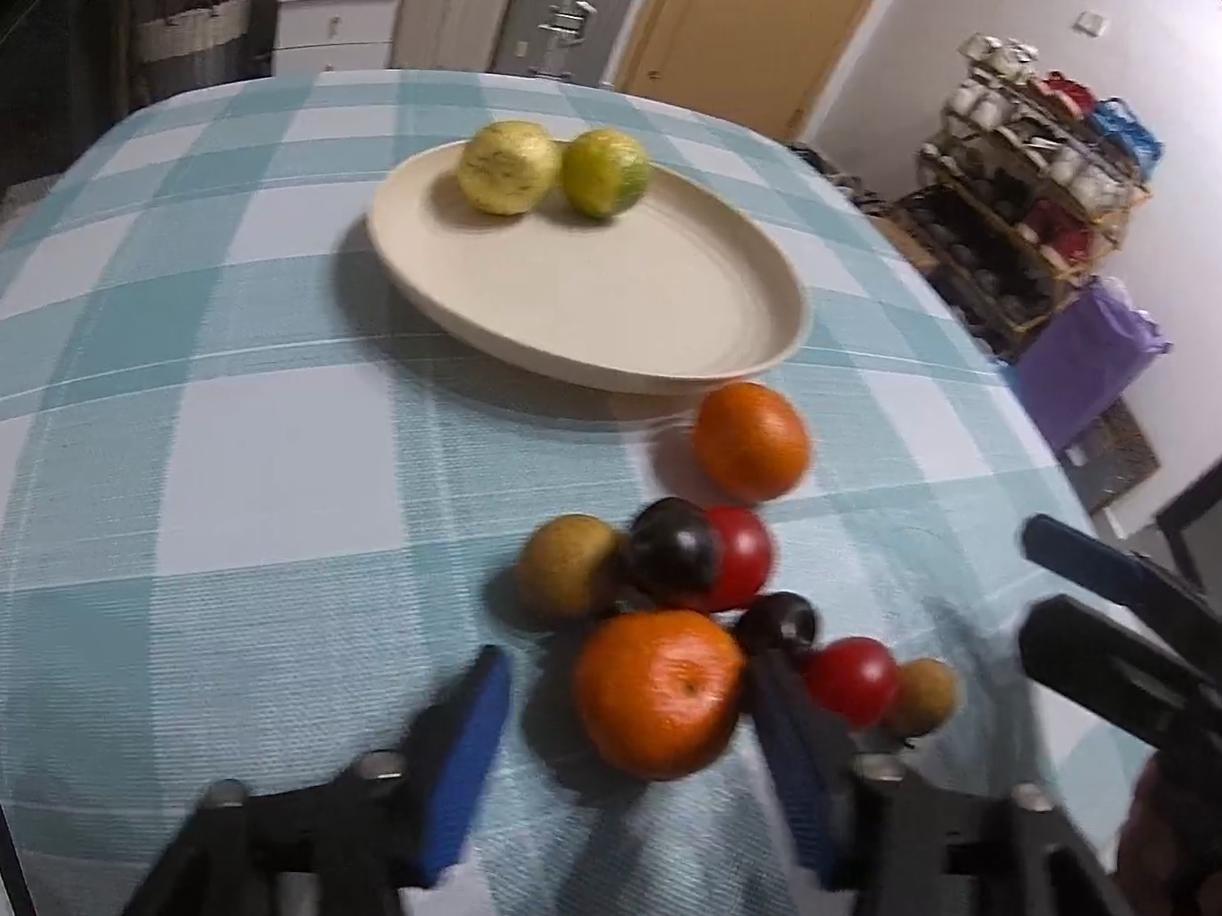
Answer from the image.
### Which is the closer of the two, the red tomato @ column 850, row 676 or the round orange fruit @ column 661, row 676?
The round orange fruit.

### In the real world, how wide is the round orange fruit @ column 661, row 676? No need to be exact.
4 cm.

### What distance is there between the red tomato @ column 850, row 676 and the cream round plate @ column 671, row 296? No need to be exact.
19 cm.

